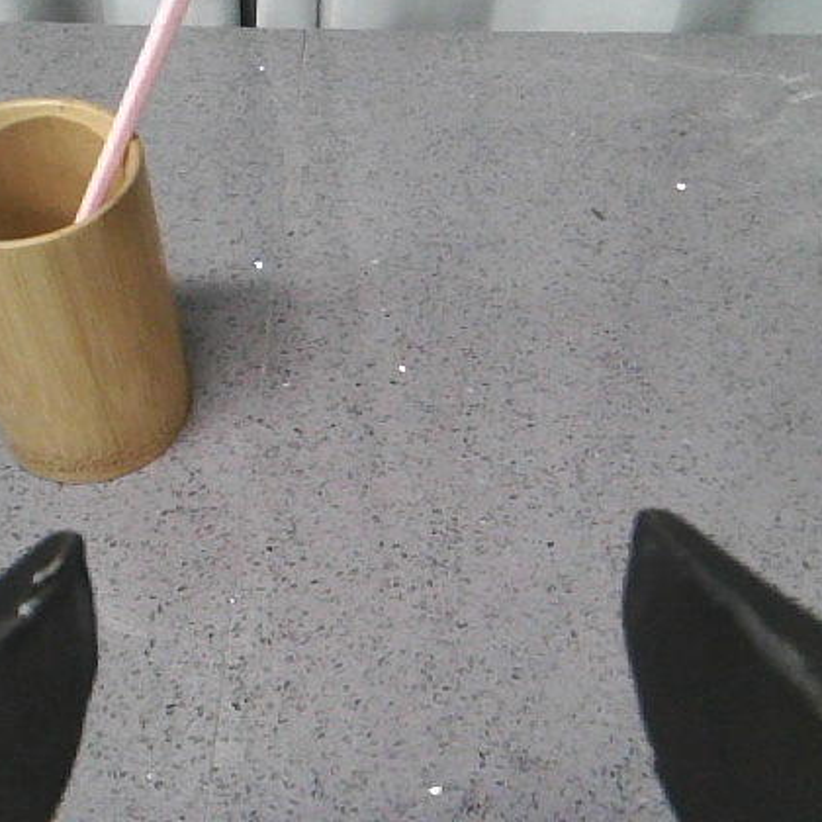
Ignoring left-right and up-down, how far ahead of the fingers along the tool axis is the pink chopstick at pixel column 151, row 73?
227 millimetres
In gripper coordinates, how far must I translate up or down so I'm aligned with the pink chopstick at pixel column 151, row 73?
up by 38 millimetres
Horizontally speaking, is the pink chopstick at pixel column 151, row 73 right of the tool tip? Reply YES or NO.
NO
